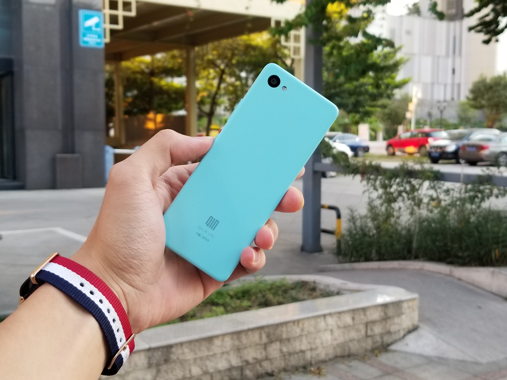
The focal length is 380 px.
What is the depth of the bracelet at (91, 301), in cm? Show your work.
Edges: (40, 268), (129, 354)
Actual span ≈ 7.2 cm
Apparent span = √((129 − 40)² + (354 − 268)²) = 124 px
Depth = focal length × actual span ÷ apparent span = 380 × 7.2 ÷ 124 = 22.1 cm
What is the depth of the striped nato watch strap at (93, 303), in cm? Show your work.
Edges: (40, 268), (130, 354)
Actual span ≈ 7.3 cm
Apparent span = √((130 − 40)² + (354 − 268)²) = 124 px
Depth = focal length × actual span ÷ apparent span = 380 × 7.3 ÷ 124 = 22.4 cm
